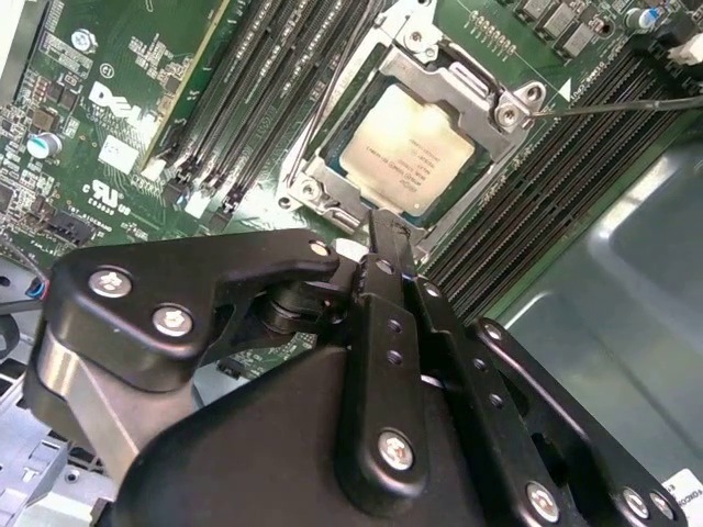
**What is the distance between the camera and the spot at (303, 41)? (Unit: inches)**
about 6.3in

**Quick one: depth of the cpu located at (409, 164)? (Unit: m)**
about 0.176m

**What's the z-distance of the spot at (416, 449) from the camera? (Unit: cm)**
about 6.4cm

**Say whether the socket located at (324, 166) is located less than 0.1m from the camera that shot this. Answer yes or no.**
no

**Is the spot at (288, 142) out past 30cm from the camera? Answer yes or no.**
no

